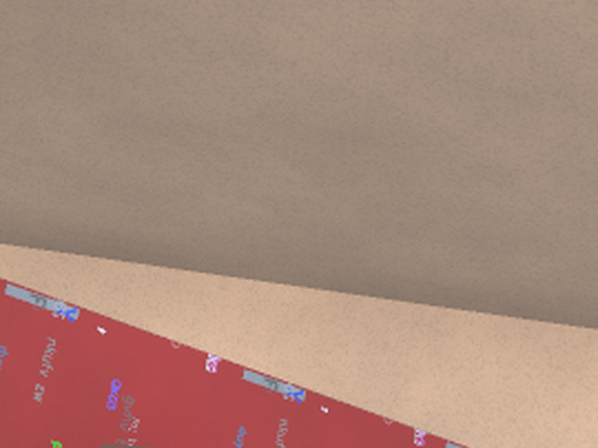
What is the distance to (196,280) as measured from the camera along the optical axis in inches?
21.39

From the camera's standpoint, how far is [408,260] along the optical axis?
0.50m

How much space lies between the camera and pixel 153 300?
0.54 meters

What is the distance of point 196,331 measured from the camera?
53.6 centimetres

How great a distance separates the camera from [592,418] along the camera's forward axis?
0.51 m
